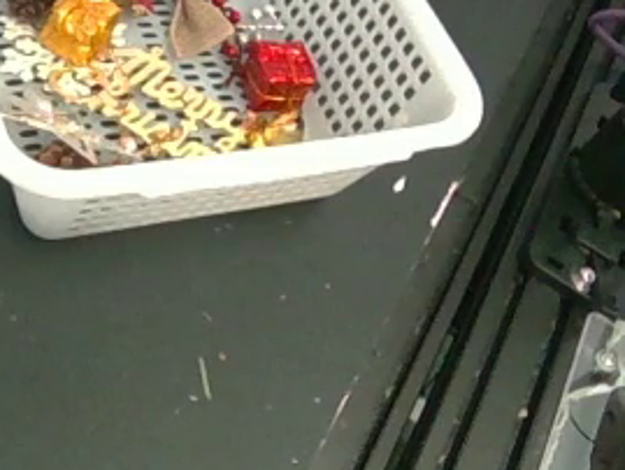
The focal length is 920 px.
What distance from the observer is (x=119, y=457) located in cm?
42.3

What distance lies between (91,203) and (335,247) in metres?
0.165

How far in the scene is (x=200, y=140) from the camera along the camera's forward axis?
20.80 inches

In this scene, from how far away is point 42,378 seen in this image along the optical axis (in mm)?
427

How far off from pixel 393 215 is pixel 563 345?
0.120 m

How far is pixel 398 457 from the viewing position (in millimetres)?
489

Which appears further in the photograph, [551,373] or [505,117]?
[505,117]

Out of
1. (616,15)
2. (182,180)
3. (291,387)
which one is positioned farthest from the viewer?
(616,15)

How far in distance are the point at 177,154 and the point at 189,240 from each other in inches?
1.94

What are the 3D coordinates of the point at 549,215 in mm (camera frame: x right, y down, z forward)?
(145, -14, 600)

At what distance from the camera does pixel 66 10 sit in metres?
0.500

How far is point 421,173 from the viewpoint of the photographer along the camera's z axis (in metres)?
0.598

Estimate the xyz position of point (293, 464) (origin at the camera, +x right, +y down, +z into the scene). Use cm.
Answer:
(-1.0, 10.9, 45.6)

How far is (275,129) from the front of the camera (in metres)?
0.552

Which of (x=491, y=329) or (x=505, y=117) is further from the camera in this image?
(x=505, y=117)

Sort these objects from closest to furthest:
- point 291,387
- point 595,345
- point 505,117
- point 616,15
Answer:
1. point 291,387
2. point 595,345
3. point 505,117
4. point 616,15

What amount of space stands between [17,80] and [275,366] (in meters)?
0.216

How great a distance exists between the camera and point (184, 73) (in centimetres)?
55.8

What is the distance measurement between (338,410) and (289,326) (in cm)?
4.9

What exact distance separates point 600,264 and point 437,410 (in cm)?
15.9

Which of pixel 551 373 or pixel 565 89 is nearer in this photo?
pixel 551 373

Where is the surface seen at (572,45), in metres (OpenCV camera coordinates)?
(0.201, -0.149, 0.740)

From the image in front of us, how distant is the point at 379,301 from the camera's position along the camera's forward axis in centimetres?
53.0
